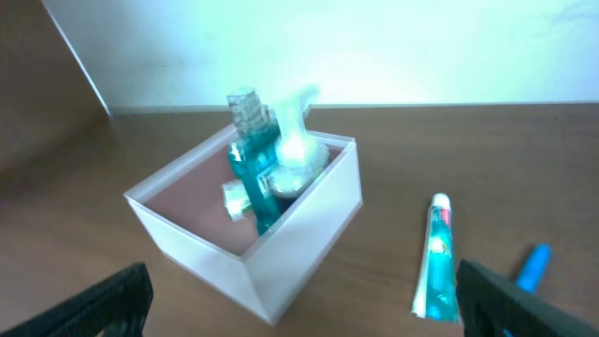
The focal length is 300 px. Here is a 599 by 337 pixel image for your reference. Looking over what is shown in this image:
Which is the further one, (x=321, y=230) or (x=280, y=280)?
(x=321, y=230)

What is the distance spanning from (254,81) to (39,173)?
52.7 cm

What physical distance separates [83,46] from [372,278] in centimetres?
103.0

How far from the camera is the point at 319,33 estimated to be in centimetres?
59.6

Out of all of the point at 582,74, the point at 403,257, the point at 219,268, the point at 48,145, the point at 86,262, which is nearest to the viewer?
the point at 219,268

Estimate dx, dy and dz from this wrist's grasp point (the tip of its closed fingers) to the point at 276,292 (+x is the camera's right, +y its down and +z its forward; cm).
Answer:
(-1.8, 8.1, 18.5)

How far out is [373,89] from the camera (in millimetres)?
621

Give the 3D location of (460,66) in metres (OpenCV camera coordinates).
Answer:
(0.290, -0.177, 0.533)

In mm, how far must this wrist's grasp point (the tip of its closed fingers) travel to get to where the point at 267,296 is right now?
192

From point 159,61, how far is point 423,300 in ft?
2.704

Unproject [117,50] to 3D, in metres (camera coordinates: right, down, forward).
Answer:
(-0.502, -0.328, 0.843)

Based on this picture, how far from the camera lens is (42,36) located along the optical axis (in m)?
0.839

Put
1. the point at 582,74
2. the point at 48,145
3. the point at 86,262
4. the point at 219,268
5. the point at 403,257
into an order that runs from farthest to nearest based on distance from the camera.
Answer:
the point at 48,145 → the point at 582,74 → the point at 86,262 → the point at 403,257 → the point at 219,268

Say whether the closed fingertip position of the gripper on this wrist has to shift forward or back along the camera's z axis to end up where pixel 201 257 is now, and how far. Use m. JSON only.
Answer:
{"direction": "forward", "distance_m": 0.192}

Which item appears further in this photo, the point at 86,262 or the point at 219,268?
the point at 86,262

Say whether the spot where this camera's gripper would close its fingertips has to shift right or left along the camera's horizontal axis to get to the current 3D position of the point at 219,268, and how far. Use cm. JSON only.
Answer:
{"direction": "left", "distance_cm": 6.9}

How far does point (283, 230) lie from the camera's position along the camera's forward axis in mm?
263

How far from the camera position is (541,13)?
0.450m

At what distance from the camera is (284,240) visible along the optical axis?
269mm

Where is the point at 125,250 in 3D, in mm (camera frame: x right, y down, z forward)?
(-230, 112, 405)

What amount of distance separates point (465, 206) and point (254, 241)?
0.836 feet

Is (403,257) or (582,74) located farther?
(582,74)

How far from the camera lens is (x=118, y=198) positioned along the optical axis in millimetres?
518

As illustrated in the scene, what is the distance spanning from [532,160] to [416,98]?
0.249m

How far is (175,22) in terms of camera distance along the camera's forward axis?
71.4 centimetres

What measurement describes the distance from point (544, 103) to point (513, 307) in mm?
587

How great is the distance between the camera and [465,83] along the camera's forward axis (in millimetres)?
547
